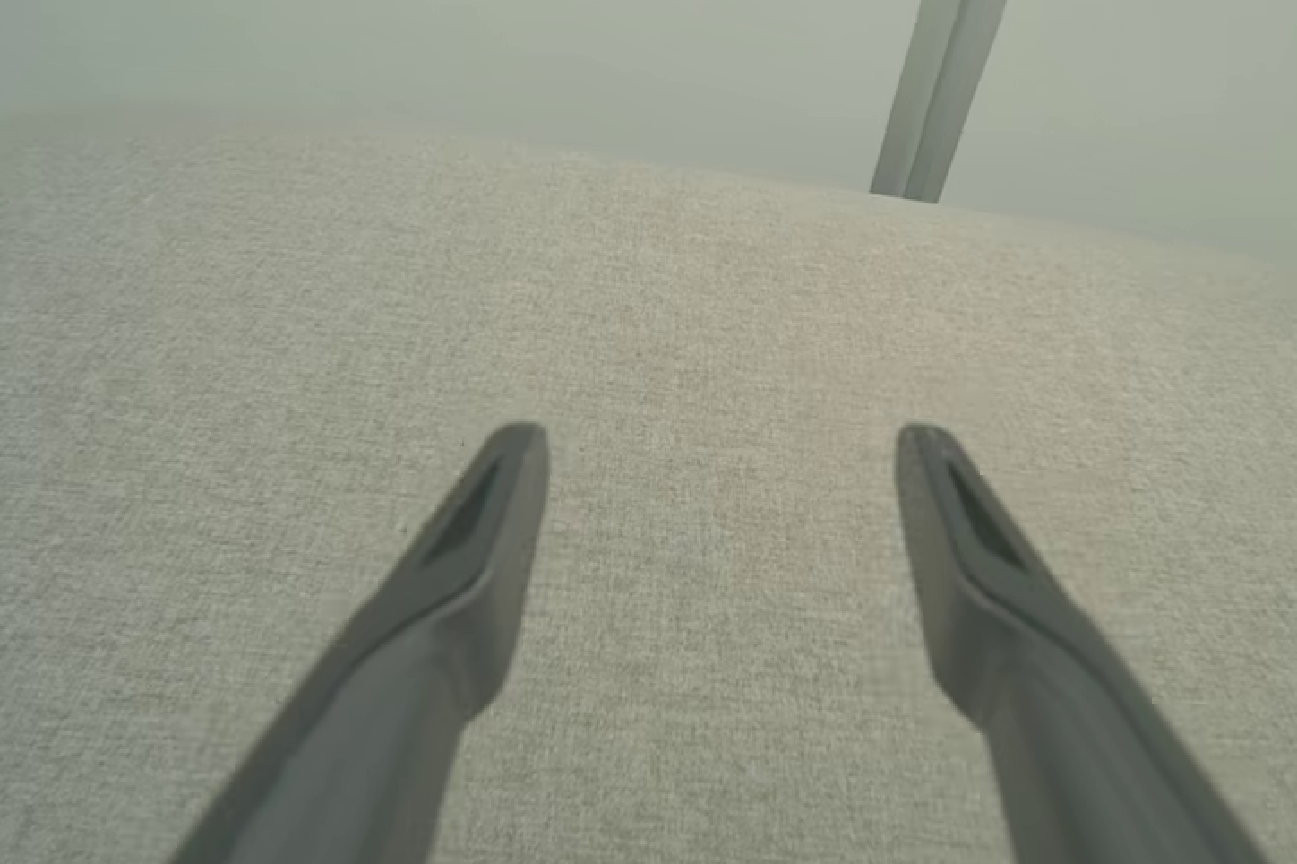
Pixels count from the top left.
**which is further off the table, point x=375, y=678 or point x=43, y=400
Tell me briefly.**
Point x=375, y=678 is higher.

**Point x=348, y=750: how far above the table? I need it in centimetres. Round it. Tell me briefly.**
It's 12cm up.

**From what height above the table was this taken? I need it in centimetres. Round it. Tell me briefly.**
The camera is at 18cm.

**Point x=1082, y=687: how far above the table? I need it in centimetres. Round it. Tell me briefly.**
It's 12cm up.

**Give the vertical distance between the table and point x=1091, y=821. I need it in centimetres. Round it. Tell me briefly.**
Its height is 12cm.

